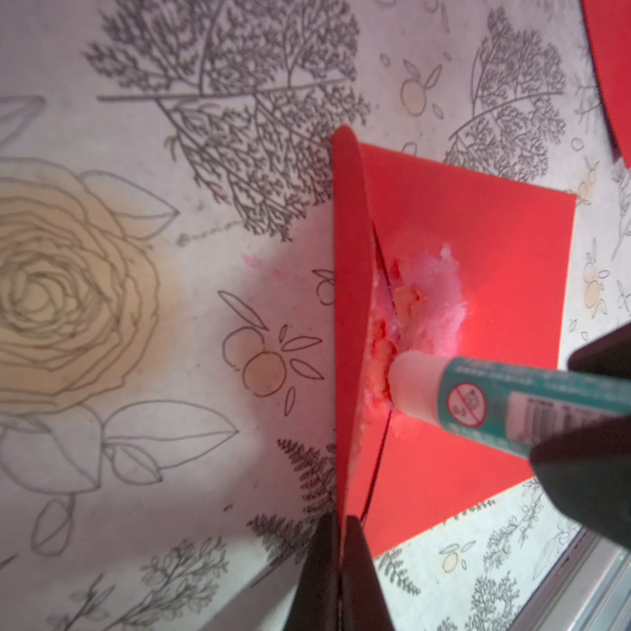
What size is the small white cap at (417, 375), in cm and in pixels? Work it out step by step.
True size ≈ 1.6 cm
Edges: (410, 415), (422, 352)
Apparent size = sqrt((422 - 410)^2 + (415 - 352)^2) = 64 px
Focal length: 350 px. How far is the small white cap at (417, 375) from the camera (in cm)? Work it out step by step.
Depth = focal length * true size / apparent size = 350 * 1.6 / 64 = 8.8 cm
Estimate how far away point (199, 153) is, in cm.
7.2
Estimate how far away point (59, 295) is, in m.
0.06
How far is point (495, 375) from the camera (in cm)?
7.3
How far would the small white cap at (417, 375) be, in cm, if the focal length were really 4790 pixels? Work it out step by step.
Depth = focal length * true size / apparent size = 4790 * 1.6 / 64 = 119.8 cm
